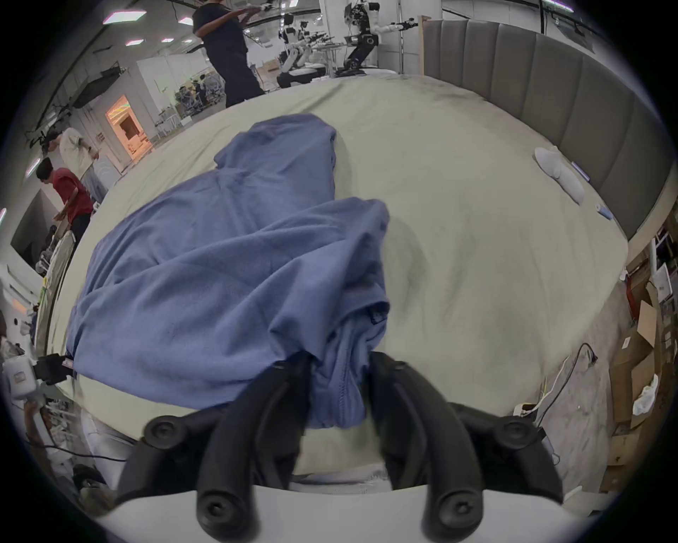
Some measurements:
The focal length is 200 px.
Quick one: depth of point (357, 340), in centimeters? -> 11.2 centimeters
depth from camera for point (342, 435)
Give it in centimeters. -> 9.2 centimeters
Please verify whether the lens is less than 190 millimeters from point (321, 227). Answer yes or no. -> yes
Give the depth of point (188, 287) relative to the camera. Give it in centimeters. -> 12.7 centimeters
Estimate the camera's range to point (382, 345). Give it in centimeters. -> 11.6 centimeters
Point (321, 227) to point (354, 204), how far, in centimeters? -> 3.4 centimeters
